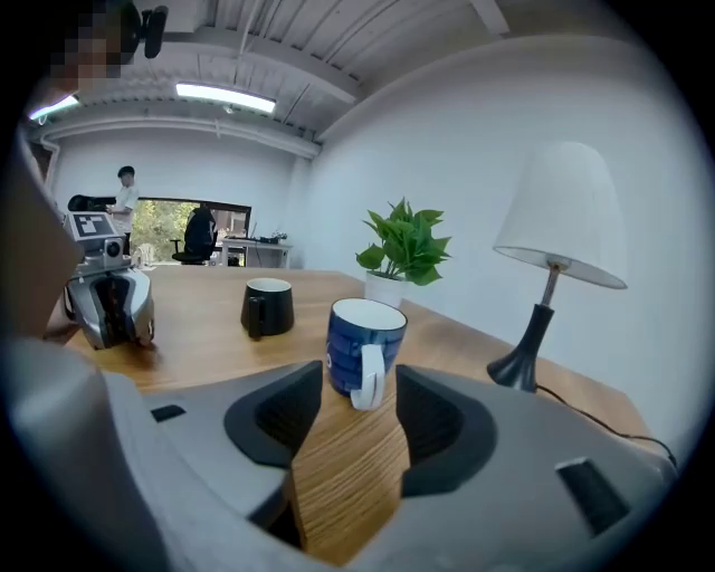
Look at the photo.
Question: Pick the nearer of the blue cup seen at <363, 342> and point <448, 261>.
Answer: the blue cup seen at <363, 342>

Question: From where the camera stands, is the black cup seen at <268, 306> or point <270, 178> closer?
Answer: the black cup seen at <268, 306>

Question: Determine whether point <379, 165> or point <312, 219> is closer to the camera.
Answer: point <379, 165>

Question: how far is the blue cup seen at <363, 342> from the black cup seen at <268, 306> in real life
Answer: 16.4 cm

